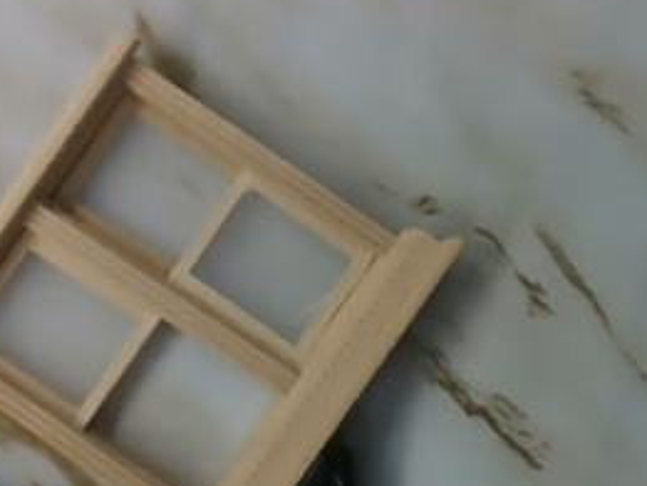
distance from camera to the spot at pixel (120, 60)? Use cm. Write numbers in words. forty-one centimetres
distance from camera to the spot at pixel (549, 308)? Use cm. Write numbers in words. forty-two centimetres
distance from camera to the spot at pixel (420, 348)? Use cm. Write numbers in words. forty-two centimetres
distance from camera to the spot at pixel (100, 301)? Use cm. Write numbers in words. forty-three centimetres
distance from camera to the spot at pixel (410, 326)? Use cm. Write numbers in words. forty-two centimetres
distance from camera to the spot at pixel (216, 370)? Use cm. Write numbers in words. forty-three centimetres
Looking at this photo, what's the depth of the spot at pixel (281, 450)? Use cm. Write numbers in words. forty centimetres
